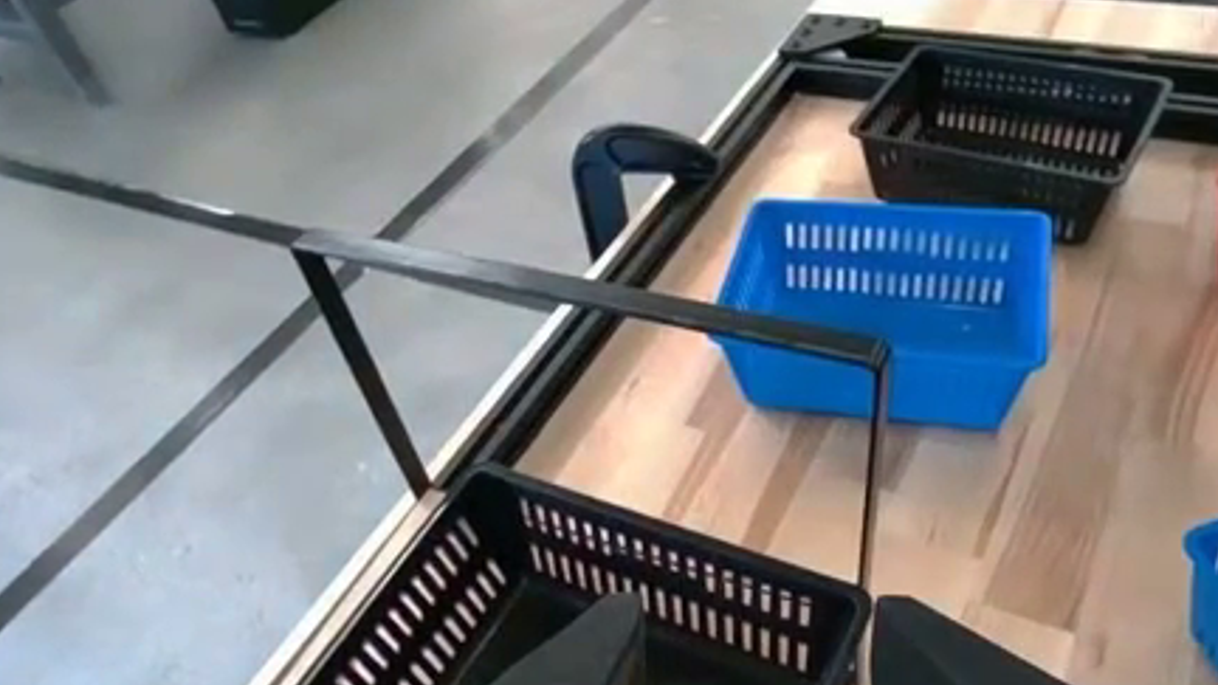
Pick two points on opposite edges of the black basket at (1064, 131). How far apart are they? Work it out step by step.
Actual span ~ 17.3 cm
Opposite edges: (860, 114), (1132, 164)
Span in pixels = sqrt((1132 - 860)**2 + (164 - 114)**2) = 277 px
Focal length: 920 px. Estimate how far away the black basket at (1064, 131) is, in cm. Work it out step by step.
Depth = focal length * actual span / span in pixels = 920 * 17.3 / 277 = 57.5 cm
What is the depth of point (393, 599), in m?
0.315
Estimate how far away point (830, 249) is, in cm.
50.4
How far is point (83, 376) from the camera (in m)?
1.950
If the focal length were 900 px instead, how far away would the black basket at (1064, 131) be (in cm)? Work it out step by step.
Depth = focal length * actual span / span in pixels = 900 * 17.3 / 277 = 56.2 cm
